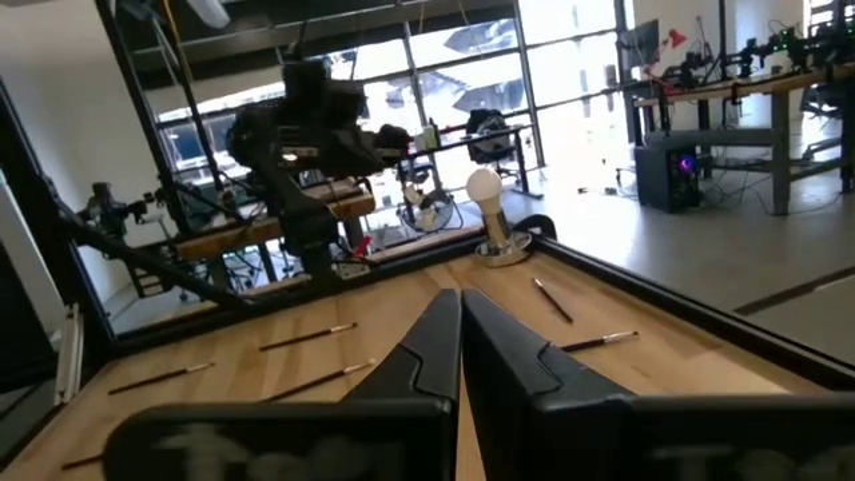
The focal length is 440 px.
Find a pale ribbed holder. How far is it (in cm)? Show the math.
Location: (500, 251)
Edge pixels: (492, 171), (506, 264)
Apparent size = sqrt((506 - 492)^2 + (264 - 171)^2) = 94 px
True size ≈ 15.3 cm
Depth = focal length * true size / apparent size = 440 * 15.3 / 94 = 71.6 cm
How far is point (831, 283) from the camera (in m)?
1.888
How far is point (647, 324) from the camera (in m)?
0.455
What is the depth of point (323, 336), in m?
0.606
